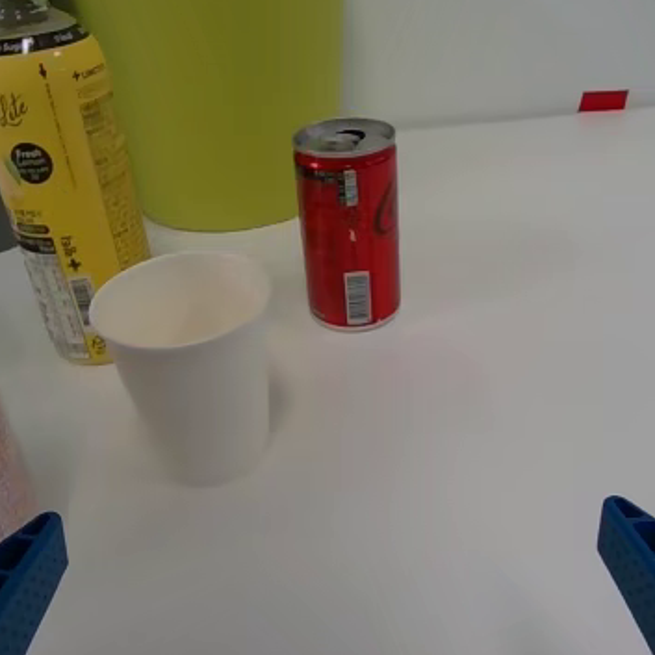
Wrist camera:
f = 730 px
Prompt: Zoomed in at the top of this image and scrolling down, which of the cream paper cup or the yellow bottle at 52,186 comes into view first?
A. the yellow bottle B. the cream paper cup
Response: A

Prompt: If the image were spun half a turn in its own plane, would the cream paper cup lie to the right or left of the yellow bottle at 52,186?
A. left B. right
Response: A

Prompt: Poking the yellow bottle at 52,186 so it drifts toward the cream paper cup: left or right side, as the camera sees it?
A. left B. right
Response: A

